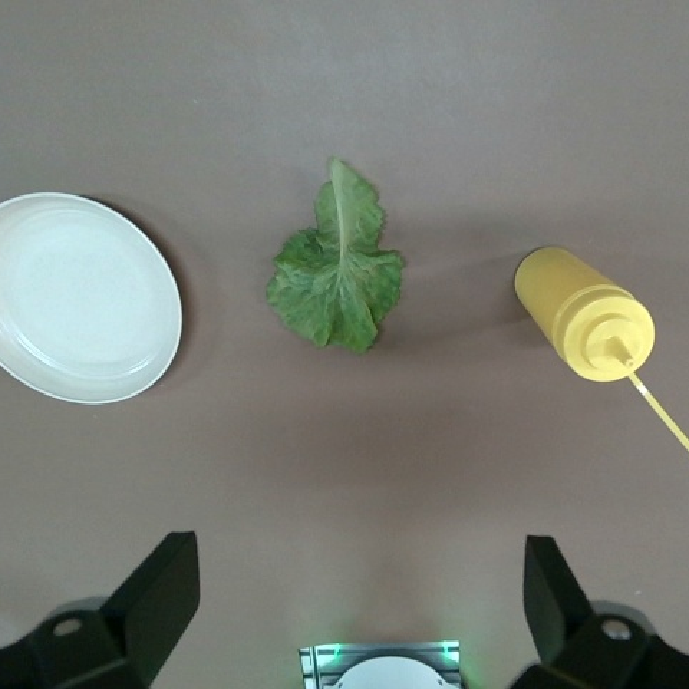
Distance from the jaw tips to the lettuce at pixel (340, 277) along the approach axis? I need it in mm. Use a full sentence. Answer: Along where the gripper points, the separation between its tips and the lettuce at pixel (340, 277) is 351 millimetres.
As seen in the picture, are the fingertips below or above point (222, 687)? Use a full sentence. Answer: In the picture, the fingertips are above point (222, 687).
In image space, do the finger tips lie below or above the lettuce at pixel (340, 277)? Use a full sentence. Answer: The finger tips appear below the lettuce at pixel (340, 277) in the shot.
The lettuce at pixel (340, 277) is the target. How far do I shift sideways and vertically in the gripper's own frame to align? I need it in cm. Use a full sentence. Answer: It's 4.3 centimetres to the left and 8.2 centimetres up in the gripper's frame.
